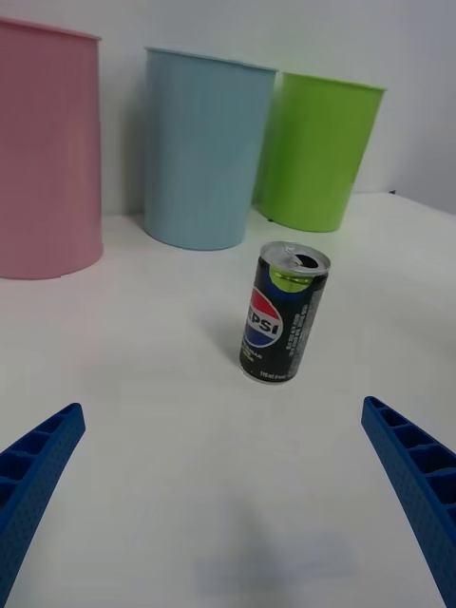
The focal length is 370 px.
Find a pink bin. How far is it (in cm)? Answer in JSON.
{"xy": [49, 104], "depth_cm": 31.8}
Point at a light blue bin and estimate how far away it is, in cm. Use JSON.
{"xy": [204, 134], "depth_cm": 42.9}
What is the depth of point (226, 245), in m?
0.522
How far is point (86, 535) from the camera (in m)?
0.190
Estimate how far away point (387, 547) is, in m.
0.205
